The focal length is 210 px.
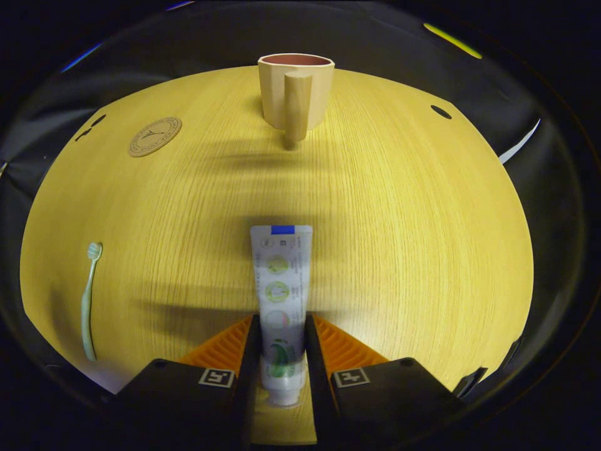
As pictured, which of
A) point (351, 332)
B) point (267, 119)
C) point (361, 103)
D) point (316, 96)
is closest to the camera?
point (351, 332)

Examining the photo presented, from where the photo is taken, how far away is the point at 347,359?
0.266 ft

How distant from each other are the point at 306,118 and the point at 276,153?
0.182 feet

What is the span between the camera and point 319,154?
0.205 metres

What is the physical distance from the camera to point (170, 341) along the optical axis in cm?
11.8

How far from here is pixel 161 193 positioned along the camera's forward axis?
17.2cm

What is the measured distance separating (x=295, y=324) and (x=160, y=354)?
0.443ft

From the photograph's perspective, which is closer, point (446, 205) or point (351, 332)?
point (351, 332)

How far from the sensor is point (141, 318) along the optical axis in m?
0.121

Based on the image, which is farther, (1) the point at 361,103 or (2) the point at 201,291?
(1) the point at 361,103

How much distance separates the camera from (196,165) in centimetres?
18.8

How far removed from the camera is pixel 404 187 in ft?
0.646

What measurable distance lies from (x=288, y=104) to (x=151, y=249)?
195 millimetres

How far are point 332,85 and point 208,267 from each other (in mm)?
389

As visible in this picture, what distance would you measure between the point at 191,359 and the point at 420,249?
207 millimetres

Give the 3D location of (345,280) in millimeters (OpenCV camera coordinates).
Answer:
(38, 51, 155)

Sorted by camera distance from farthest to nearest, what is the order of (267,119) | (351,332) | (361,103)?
1. (361,103)
2. (267,119)
3. (351,332)

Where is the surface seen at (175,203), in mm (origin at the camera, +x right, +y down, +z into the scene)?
(-122, -25, 168)

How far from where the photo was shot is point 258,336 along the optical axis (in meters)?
0.115

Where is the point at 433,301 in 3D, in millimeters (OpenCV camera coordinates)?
(133, 82, 152)

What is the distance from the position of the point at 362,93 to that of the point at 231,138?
266mm

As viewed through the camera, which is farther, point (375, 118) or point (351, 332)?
point (375, 118)

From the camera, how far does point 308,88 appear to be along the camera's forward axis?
0.425 ft
